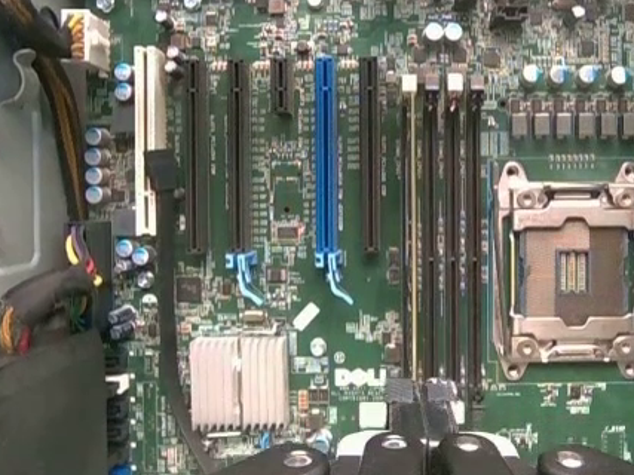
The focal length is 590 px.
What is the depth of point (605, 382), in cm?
27.8
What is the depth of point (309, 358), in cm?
27.9
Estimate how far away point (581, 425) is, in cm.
27.9
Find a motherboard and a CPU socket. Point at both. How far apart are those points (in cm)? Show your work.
Motherboard: at (547, 284), depth ≈ 27.5 cm
CPU socket: at (573, 259), depth ≈ 27.6 cm
Offset in the image plane ≈ 1.7 cm
Depth offset = 27.6 - 27.5 = 0.1 cm
Distance = √(offset in the image plane² + depth offset²) = √(1.7² + 0.1²) = 1.7 cm
